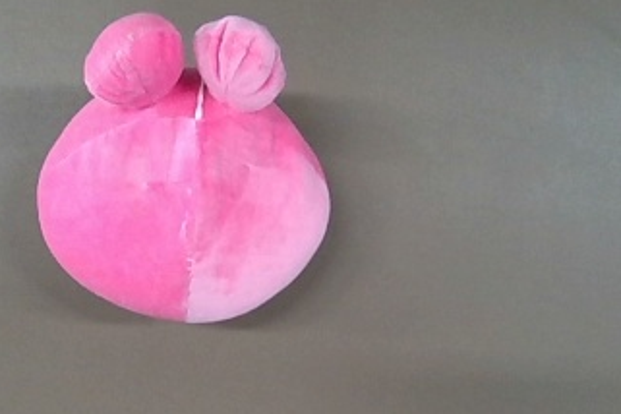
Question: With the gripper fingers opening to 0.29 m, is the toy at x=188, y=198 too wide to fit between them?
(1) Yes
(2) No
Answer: (2)

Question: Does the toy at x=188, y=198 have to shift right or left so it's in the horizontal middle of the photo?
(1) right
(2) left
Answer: (1)

